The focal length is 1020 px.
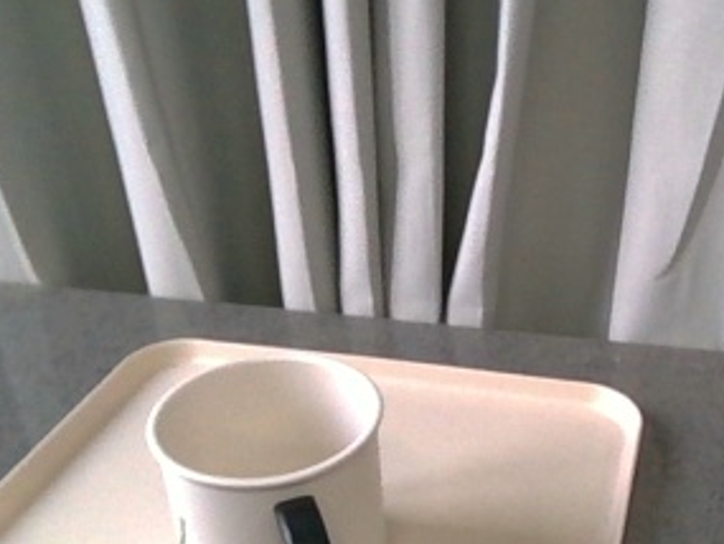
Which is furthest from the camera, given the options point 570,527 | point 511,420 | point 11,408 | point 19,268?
point 19,268

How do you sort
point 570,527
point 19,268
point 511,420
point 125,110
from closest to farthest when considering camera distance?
1. point 570,527
2. point 511,420
3. point 125,110
4. point 19,268

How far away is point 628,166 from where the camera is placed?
1.900ft

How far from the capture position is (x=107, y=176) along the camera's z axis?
724 millimetres

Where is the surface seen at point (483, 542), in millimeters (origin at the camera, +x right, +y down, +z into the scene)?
(57, 127, 462)

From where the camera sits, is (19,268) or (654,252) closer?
(654,252)

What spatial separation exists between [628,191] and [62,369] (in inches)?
14.08

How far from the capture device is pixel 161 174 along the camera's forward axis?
26.52 inches

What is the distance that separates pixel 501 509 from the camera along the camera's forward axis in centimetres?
48.3

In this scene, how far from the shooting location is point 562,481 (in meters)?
0.498

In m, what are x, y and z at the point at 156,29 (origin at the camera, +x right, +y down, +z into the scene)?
(-0.119, -0.142, 0.641)

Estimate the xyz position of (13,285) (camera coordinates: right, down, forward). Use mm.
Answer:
(-244, 12, 759)

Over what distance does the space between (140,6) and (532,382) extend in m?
0.316

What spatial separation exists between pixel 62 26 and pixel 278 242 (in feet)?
0.612

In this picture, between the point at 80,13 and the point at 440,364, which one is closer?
the point at 440,364

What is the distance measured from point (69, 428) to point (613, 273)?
330 millimetres

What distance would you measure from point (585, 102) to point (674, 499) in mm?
234

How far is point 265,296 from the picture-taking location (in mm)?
723

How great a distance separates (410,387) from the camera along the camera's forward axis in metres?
0.591

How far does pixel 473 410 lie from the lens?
1.856 ft

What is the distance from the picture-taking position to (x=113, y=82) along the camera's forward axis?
0.651 meters

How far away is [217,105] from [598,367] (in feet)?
0.959

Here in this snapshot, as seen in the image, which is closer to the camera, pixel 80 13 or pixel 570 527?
pixel 570 527
